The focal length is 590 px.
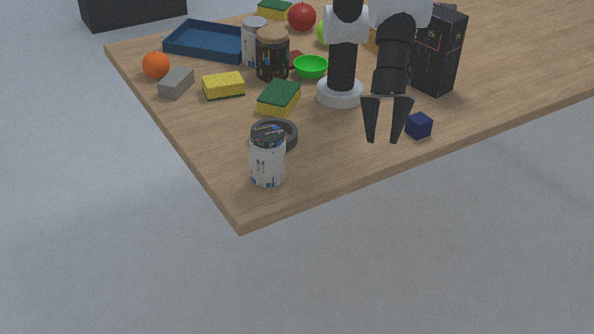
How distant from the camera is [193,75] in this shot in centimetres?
137.7

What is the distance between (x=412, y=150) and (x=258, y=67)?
1.389ft

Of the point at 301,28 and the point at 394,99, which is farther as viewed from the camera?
the point at 301,28

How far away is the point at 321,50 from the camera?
154.1 centimetres

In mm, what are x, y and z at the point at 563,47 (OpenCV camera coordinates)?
(725, -325, 1591)

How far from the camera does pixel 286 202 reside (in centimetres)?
106.7

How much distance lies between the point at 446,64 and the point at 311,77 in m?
0.314

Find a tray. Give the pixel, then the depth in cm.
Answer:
(205, 41), 155.5 cm

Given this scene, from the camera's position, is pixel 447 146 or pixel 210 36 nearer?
pixel 447 146

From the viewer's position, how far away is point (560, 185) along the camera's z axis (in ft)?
7.328

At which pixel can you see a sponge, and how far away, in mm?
(274,9), 1661 mm

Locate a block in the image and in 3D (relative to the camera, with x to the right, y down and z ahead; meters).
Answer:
(176, 83), at (-0.272, -0.189, 1.318)

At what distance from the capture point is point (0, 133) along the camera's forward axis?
2.417 metres

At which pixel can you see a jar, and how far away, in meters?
(272, 53), 1.345 meters

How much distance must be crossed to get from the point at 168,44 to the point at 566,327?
4.567 ft

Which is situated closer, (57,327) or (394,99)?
(394,99)

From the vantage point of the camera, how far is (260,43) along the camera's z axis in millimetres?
1344

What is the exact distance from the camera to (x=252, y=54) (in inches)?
56.14

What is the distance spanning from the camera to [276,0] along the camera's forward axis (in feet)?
5.554

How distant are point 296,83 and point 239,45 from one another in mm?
292

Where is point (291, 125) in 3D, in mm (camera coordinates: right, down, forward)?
(-12, -86, 1219)
